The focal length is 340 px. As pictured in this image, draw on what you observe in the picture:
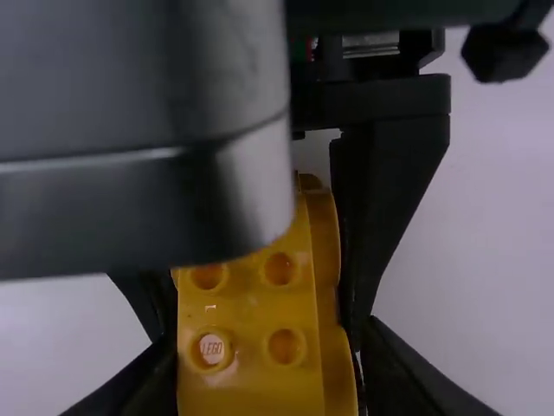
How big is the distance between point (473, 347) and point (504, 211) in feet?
0.19

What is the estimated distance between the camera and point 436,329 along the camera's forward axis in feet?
0.42

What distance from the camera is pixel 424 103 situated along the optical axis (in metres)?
0.07

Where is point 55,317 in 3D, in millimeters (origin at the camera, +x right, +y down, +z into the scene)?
(-90, 43, 136)

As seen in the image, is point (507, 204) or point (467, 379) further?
point (507, 204)

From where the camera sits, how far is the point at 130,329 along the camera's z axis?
0.436 feet

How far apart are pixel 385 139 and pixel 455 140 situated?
0.346 feet

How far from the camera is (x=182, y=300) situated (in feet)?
0.28

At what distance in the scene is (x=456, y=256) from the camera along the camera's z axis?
13.8 cm

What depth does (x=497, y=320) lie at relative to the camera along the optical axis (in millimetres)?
129

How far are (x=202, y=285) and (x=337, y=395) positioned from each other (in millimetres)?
45

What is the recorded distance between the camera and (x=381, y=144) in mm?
72

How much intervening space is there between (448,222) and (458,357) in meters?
0.05

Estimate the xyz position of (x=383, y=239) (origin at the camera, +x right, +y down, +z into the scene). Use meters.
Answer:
(0.026, 0.007, 0.083)

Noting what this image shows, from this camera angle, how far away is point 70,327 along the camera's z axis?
0.13 metres

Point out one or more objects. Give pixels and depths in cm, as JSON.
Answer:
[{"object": "yellow block", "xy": [247, 303], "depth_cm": 8.6}]

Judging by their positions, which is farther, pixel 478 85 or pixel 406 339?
pixel 478 85

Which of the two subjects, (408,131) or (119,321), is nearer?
(408,131)
